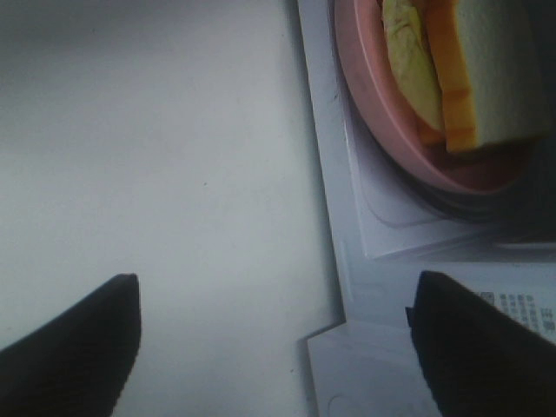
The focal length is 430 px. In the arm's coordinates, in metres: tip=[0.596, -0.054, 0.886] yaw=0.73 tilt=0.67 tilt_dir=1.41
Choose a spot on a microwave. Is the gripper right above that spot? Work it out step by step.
Microwave: pixel (398, 228)
Where the gripper would land: (134, 255)
Error right in the picture ≈ 0.160 m
Error up in the picture ≈ 0.014 m
Picture right, in the arm's axes = (cos(yaw), sin(yaw)) = (cos(0.73), sin(0.73)) = (0.745, 0.667)
Picture up, in the arm's axes = (-sin(yaw), cos(yaw)) = (-0.667, 0.745)
Move = error right * picture right + error up * picture up = 0.160 * (0.745, 0.667) + 0.014 * (-0.667, 0.745) = (0.110, 0.117) m
New position = tip + move = (0.596, -0.054) + (0.110, 0.117) = (0.706, 0.063) m
Distance to move = sqrt(0.110^2 + 0.117^2) = 0.161 m
Lined up (within 0.02 m)? 0.161 >= 0.02, so no
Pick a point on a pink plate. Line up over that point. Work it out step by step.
Pink plate: pixel (388, 116)
Where the gripper would land: (134, 255)
Error right in the picture ≈ 0.115 m
Error up in the picture ≈ 0.078 m
Picture right, in the arm's axes = (cos(yaw), sin(yaw)) = (cos(0.73), sin(0.73)) = (0.745, 0.667)
Picture up, in the arm's axes = (-sin(yaw), cos(yaw)) = (-0.667, 0.745)
Move = error right * picture right + error up * picture up = 0.115 * (0.745, 0.667) + 0.078 * (-0.667, 0.745) = (0.034, 0.135) m
New position = tip + move = (0.596, -0.054) + (0.034, 0.135) = (0.630, 0.081) m
Distance to move = sqrt(0.034^2 + 0.135^2) = 0.139 m
Lined up before the move (within 0.02 m)? 0.139 >= 0.02, so no
